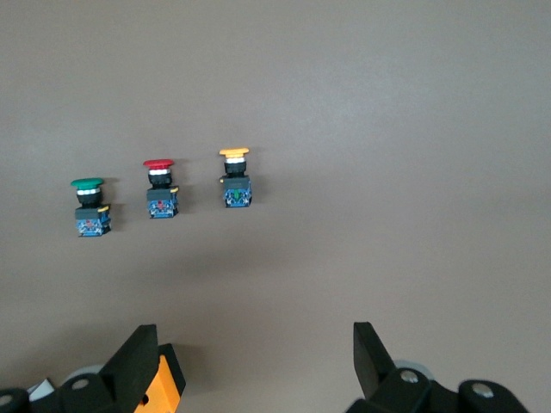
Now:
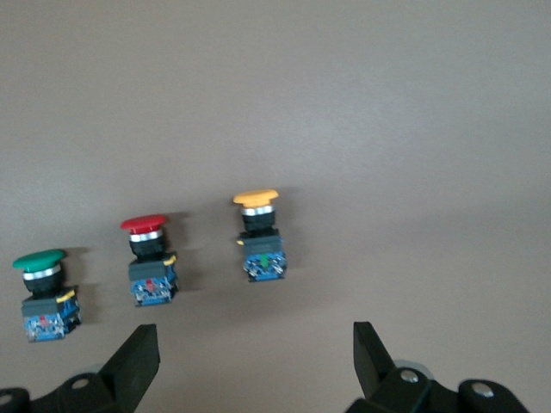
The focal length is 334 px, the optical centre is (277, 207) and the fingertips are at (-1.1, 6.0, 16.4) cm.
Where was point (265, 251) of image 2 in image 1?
[237, 187]
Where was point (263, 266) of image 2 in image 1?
[235, 197]
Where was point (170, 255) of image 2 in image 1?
[175, 187]
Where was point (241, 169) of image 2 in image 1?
[226, 132]
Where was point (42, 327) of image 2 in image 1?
[87, 227]
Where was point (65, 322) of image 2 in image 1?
[102, 226]
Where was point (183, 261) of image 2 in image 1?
[183, 192]
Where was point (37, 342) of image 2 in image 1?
[83, 237]
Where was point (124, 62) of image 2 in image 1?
[150, 50]
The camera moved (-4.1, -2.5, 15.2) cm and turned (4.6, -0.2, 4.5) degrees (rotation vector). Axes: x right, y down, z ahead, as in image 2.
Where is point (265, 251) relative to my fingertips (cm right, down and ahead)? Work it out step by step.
Same point in image 1: (237, 187)
Lens distortion: small
With the camera's turn undone = (237, 187) rotated by (-4.6, 0.2, -4.5) degrees = (238, 217)
Shift in y = 217 - 251 = -34 px
Pixels from centre = 217 - 207 = 10 px
Depth = (focal length * move down - pixels from centre * move ahead) / shift = (334 * (-2.5) - 10 * 15.2) / (-34) = (-835 - 152) / (-34) = -987 / (-34) = 29.0 cm
Right of the camera = (x - centre x) * depth / focal length = (265 - 277) * 29.0 / 334 = -1.0 cm
Down from the camera = (y - centre y) * depth / focal length = (251 - 207) * 29.0 / 334 = 3.8 cm
From the fingertips = (right, down, depth) - fingertips = (-1.0, 3.8, 29.0) - (-1.1, 6.0, 16.4) = (0.1, -2.2, 12.6) cm
Between the fingers? no
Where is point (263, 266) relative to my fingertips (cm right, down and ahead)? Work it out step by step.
Same point in image 1: (235, 197)
Lens distortion: small
With the camera's turn undone = (235, 197) rotated by (-4.6, 0.2, -4.5) degrees = (237, 227)
Shift in y = 227 - 266 = -39 px
Pixels from centre = 227 - 207 = 20 px
Depth = (focal length * move down - pixels from centre * move ahead) / shift = (334 * (-2.5) - 20 * 15.2) / (-39) = (-835 - 304) / (-39) = -1139 / (-39) = 29.2 cm
Right of the camera = (x - centre x) * depth / focal length = (263 - 277) * 29.2 / 334 = -1.2 cm
Down from the camera = (y - centre y) * depth / focal length = (266 - 207) * 29.2 / 334 = 5.2 cm
From the fingertips = (right, down, depth) - fingertips = (-1.2, 5.2, 29.2) - (-1.1, 6.0, 16.4) = (-0.1, -0.8, 12.8) cm
Between the fingers? no
